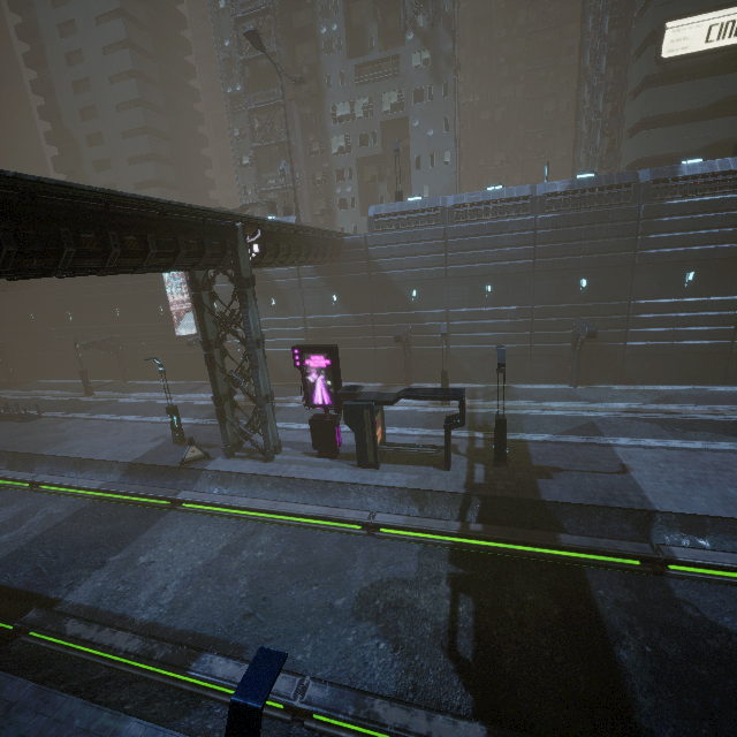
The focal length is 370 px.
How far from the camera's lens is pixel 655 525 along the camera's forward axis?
13.7 meters

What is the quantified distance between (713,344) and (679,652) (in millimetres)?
21915

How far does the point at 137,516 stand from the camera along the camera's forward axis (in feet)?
58.5

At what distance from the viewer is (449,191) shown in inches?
1518

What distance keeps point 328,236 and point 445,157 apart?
20.3 metres

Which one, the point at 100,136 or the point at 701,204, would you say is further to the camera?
the point at 100,136

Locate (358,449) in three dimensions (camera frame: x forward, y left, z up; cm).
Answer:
(1811, 48, -399)

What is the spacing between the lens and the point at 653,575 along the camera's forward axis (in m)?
12.4

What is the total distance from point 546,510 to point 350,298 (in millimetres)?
20975

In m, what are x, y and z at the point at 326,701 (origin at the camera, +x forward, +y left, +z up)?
(8.88, 1.01, -8.03)

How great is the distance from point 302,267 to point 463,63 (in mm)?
49525

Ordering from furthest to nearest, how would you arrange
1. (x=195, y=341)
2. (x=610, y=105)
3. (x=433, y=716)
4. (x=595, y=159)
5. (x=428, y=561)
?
1. (x=610, y=105)
2. (x=595, y=159)
3. (x=195, y=341)
4. (x=428, y=561)
5. (x=433, y=716)

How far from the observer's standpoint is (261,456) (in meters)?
20.4

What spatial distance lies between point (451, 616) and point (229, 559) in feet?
28.6

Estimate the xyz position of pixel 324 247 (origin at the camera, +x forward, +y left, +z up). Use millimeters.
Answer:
(25750, 3098, 8489)

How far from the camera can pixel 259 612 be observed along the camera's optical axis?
40.1 ft

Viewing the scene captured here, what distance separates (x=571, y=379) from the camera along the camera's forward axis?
26734 millimetres

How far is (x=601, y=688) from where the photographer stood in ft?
30.6

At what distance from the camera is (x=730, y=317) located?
23.4 meters

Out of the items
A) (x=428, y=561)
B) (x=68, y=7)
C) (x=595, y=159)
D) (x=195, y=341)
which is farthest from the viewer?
(x=68, y=7)

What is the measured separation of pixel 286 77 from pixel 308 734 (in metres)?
51.3

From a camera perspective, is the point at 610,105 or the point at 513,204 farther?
the point at 610,105

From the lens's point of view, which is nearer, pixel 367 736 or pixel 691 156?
pixel 367 736
